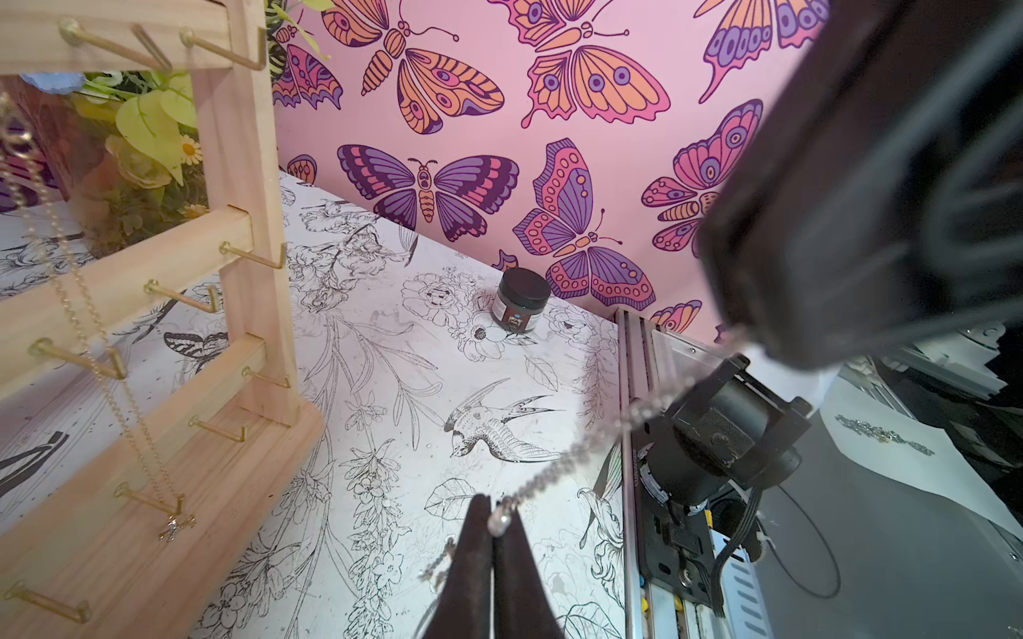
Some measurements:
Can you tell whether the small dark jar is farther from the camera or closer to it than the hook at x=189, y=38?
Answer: farther
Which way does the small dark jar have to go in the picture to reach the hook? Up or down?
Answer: up
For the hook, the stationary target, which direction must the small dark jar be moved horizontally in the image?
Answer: left
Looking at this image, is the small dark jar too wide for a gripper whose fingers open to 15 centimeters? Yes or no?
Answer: no
